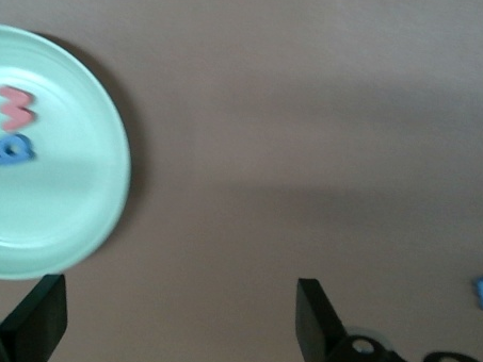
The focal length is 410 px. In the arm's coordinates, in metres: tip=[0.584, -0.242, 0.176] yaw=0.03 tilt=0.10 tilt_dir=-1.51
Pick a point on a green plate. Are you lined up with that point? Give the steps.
Green plate: pixel (39, 213)
Spot straight below the gripper: (194, 177)
Error right in the picture ≈ -0.130 m
Error up in the picture ≈ -0.027 m
Picture right, in the arm's axes = (cos(yaw), sin(yaw)) = (cos(0.03), sin(0.03)) = (1.000, 0.030)
Picture up, in the arm's axes = (-sin(yaw), cos(yaw)) = (-0.030, 1.000)
Move = error right × picture right + error up × picture up = -0.130 × (1.000, 0.030) + (-0.027) × (-0.030, 1.000) = (-0.129, -0.031) m
Target = tip + move = (0.584, -0.242) + (-0.129, -0.031) = (0.455, -0.273) m
Length of the move = √((-0.129)² + (-0.031)²) = 0.133 m
Lined up (within 0.02 m)? 0.133 ≥ 0.02, so no
